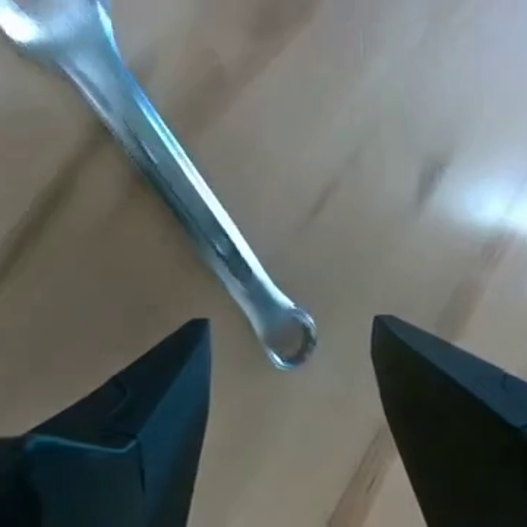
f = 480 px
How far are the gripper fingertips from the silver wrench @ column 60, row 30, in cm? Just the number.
8.4
